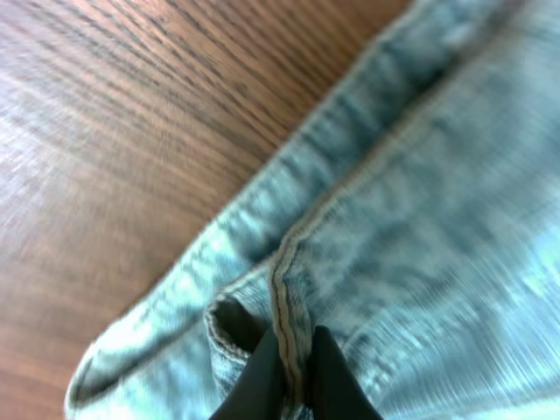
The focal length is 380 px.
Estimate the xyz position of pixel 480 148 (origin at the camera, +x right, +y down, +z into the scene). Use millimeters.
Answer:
(55, -17, 101)

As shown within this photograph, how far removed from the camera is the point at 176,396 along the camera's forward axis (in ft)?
0.420

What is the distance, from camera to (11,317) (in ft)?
0.438

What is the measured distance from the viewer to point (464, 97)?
9.5 cm

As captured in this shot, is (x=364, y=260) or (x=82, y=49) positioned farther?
(x=364, y=260)

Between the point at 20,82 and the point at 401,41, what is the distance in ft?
0.308

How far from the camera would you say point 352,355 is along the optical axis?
13.7 centimetres

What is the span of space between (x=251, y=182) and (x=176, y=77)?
3.5 cm

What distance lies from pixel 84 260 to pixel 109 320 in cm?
2.8

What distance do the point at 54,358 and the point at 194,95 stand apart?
0.382 ft

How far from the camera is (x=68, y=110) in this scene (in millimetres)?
99

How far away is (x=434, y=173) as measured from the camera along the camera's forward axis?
0.343 ft

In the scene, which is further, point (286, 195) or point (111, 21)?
point (286, 195)

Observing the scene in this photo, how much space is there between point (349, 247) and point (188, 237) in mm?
52

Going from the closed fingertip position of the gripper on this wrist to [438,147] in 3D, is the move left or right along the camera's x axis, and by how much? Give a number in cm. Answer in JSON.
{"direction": "right", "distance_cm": 3.9}

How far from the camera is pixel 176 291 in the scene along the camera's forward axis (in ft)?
0.415

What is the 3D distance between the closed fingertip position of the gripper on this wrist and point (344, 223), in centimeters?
3.7

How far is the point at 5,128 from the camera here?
99 millimetres

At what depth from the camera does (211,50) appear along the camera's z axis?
9.5cm

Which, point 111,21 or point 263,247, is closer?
point 111,21

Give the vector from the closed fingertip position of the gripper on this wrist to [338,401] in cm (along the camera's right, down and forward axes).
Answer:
(0.5, -0.4, -3.6)

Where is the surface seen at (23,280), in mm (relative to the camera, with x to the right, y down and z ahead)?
(-82, 23, 126)

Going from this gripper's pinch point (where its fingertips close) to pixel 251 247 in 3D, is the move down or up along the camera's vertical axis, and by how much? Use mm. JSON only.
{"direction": "up", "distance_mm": 22}

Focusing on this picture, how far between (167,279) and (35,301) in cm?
4.6

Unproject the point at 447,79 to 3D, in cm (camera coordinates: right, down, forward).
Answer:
(4.3, -3.3, 9.5)
